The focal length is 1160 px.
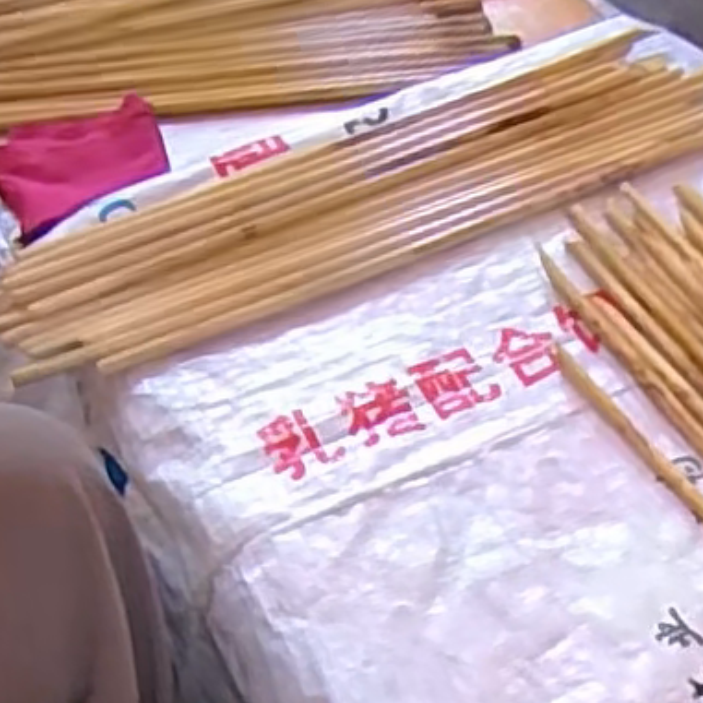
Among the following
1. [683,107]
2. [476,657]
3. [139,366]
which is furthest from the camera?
[683,107]

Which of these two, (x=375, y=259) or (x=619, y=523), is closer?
(x=619, y=523)

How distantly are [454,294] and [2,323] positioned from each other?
266 millimetres

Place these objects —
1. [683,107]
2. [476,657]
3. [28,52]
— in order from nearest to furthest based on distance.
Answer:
[476,657]
[683,107]
[28,52]

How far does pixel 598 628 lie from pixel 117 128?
0.549 metres

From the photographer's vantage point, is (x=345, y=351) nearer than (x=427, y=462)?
No

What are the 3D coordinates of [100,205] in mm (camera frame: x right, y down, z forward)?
(-164, -95, 763)

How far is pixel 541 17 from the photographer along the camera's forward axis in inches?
38.66

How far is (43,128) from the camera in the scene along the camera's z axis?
0.908 metres

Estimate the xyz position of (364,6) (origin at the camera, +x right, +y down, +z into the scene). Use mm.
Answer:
(11, -287, 973)

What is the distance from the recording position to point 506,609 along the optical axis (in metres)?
0.536

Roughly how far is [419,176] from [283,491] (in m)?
0.252

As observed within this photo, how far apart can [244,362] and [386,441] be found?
0.335 feet

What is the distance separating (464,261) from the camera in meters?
0.697

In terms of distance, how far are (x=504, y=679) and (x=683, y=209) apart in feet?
1.049

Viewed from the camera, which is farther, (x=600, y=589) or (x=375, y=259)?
(x=375, y=259)

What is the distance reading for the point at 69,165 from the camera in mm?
855

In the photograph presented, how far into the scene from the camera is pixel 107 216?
2.460 ft

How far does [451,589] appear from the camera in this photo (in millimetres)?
543

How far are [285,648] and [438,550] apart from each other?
0.288 feet

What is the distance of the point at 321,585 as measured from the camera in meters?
0.540

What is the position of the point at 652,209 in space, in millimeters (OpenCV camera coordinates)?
(181, -86, 698)

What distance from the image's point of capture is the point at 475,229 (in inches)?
28.02
